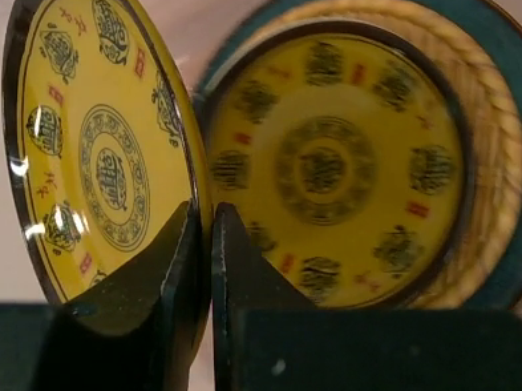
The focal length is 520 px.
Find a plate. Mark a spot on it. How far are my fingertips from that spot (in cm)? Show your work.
Where the fingertips would meet: at (208, 216), depth ≈ 14.9 cm
Plate: at (338, 130), depth ≈ 26.2 cm
Forward = object depth - fingertip depth = 26.2 - 14.9 = 11.3 cm
Right of the fingertips ≈ 6.1 cm
Down from the fingertips ≈ -3.0 cm
Straight-line distance = sqrt(forward^2 + right^2 + down^2) = sqrt(11.3^2 + 6.1^2 + (-3.0)^2) = 13.2 cm
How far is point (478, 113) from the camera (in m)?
0.229
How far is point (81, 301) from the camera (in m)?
0.079
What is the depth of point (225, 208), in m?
0.137
